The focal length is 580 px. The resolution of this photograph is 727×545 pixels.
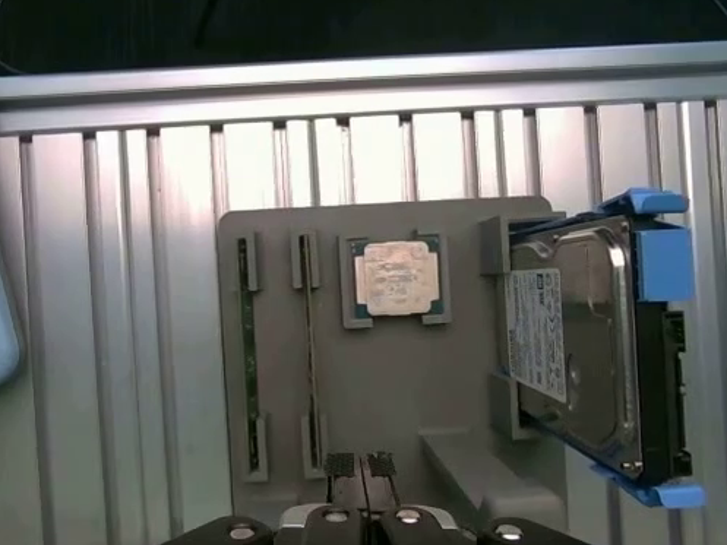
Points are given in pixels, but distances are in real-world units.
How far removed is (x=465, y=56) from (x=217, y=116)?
16.3 centimetres

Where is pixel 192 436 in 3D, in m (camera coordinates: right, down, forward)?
(-0.106, 0.102, 0.350)

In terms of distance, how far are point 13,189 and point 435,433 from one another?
0.993 ft

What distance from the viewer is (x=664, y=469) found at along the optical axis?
217 millimetres

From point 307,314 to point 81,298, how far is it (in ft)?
0.47

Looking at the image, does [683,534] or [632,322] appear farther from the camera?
[683,534]

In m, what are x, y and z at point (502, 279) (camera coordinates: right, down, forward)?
(0.081, 0.004, 0.346)

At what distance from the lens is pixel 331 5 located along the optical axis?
1.18m

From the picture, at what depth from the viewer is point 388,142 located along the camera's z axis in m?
0.37

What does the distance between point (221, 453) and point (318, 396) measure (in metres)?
0.07

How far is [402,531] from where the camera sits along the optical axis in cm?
10.1

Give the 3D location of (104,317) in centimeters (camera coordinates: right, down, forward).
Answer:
(-16.2, 2.8, 34.9)

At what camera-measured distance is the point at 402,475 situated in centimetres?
35.5

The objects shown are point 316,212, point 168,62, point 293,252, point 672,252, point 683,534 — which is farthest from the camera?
point 168,62

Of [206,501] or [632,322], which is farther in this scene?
[206,501]

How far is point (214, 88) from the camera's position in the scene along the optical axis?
35.8 centimetres

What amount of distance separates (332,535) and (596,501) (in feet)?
1.10

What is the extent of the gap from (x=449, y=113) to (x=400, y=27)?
913mm

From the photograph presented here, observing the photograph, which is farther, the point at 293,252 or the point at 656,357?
the point at 293,252

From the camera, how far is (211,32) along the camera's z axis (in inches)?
45.27

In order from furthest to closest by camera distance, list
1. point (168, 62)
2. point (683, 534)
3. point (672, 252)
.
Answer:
point (168, 62)
point (683, 534)
point (672, 252)

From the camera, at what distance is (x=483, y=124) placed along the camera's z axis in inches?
14.70

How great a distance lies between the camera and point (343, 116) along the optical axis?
36.6cm
